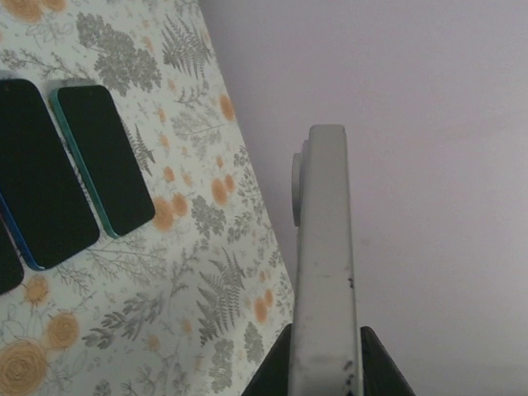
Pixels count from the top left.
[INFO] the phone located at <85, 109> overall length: 14.4 centimeters
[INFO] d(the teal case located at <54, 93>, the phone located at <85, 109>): 3.1 centimeters
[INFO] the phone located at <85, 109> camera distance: 38.8 centimeters
